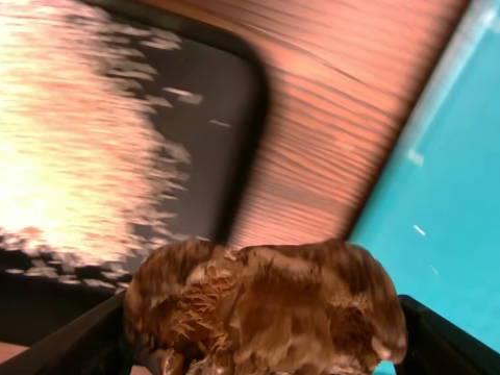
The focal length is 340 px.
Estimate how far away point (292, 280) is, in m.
0.07
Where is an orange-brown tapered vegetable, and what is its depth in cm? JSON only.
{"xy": [261, 308], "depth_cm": 7.2}
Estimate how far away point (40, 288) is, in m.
0.22
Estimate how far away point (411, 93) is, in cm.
17.8
